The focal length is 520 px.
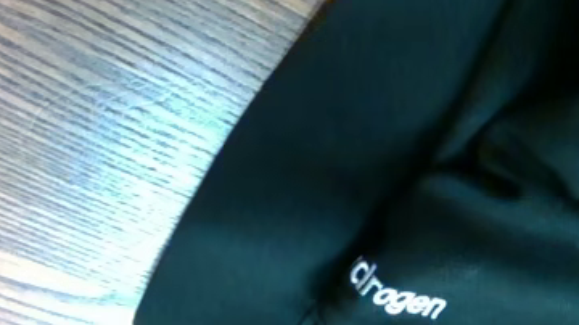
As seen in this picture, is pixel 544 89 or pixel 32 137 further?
pixel 32 137

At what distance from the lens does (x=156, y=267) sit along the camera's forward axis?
197 millimetres

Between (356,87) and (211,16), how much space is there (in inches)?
1.76

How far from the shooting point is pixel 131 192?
17.9cm

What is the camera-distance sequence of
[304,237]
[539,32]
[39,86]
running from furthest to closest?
[304,237] → [39,86] → [539,32]

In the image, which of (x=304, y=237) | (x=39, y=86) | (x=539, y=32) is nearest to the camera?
(x=539, y=32)

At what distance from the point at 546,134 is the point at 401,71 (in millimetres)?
43

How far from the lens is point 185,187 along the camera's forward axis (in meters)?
0.18

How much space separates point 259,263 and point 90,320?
0.08 m

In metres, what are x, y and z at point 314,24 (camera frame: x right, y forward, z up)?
(0.007, 0.143, 0.037)

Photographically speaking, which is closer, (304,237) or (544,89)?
(544,89)

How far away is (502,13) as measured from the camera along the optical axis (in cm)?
13.6

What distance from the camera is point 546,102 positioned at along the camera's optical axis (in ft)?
0.46

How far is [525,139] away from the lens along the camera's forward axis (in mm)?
142

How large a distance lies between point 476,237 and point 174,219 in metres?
0.10

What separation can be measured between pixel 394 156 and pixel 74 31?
0.326 ft

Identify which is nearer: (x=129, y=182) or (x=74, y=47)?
(x=74, y=47)

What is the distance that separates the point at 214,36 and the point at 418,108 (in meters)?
0.06

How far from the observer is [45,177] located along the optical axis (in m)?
0.18

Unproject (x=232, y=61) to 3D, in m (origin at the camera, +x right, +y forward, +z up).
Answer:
(-0.016, 0.151, 0.028)

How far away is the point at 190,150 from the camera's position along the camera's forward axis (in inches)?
6.63

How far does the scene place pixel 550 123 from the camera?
0.450 ft

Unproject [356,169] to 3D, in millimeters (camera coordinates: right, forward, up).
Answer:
(21, 166, -2)
